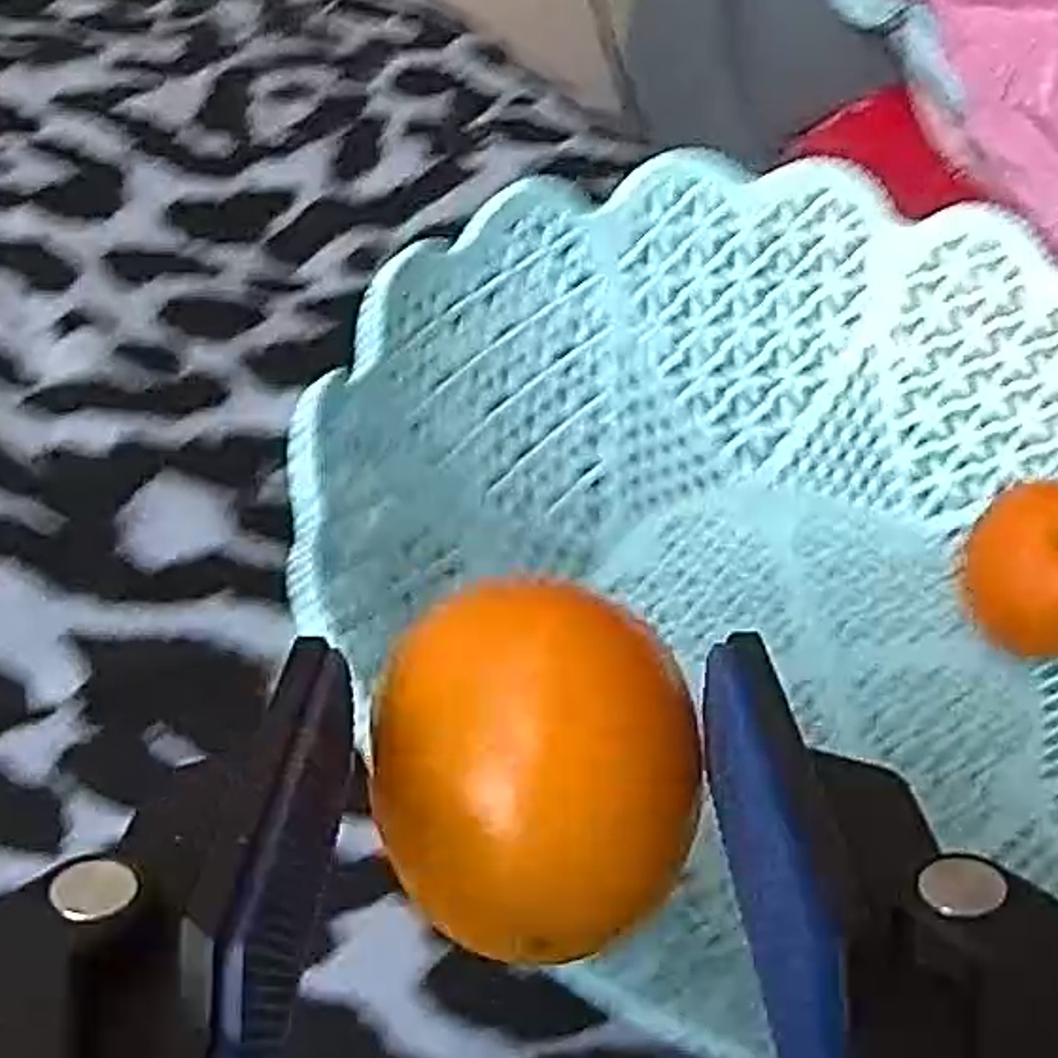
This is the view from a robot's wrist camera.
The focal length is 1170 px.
| viewer distance to the light blue lattice basket | 10.9 inches |
| the orange at pixel (533, 730) aperture needed | 1.3 inches |
| the orange at pixel (533, 730) depth estimate | 4.1 inches |
